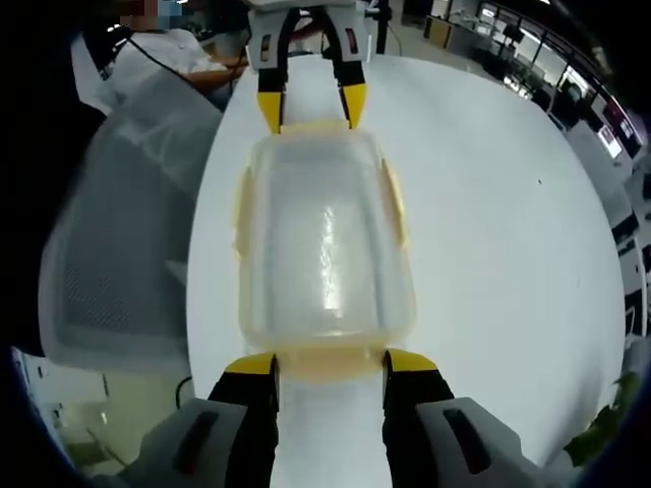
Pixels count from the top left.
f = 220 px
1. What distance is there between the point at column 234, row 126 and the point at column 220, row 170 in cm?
10.4
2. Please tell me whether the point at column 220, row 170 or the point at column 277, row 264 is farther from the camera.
point at column 220, row 170
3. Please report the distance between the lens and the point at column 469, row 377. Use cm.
16.3
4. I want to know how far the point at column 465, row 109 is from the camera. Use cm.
31.8
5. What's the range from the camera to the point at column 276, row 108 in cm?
15.9
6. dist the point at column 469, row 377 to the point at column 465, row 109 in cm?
48.7
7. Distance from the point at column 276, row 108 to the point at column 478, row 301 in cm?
28.2
